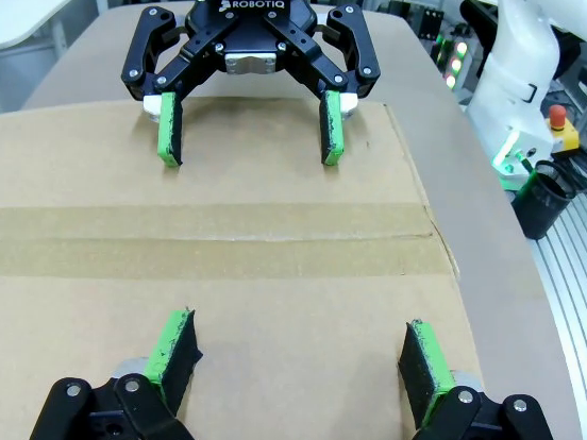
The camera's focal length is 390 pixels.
The 3D distance between the box near <193, 237> and pixel <308, 225> comes to 5.8 centimetres.
From the viewpoint of this photo, the box near <193, 237> is 18.5 centimetres away.
Pixel <519, 164> and pixel <571, 30> are 25.0 centimetres apart.
